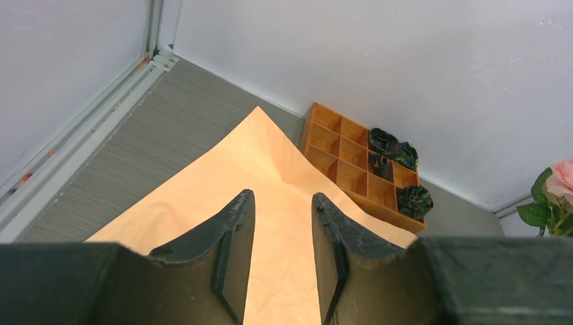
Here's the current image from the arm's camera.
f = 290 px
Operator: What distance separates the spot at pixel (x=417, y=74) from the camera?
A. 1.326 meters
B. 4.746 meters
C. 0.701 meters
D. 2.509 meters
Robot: C. 0.701 meters
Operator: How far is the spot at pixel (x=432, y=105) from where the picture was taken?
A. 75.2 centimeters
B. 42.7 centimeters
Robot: A. 75.2 centimeters
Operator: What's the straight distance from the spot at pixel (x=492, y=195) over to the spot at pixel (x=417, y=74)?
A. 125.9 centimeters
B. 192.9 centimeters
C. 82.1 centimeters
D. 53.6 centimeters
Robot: D. 53.6 centimeters
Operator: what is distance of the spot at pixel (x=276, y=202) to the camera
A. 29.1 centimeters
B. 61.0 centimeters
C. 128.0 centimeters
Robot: B. 61.0 centimeters
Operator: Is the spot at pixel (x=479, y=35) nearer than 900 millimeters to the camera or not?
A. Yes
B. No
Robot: A. Yes
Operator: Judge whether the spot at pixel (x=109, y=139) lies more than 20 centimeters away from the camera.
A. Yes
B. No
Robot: A. Yes
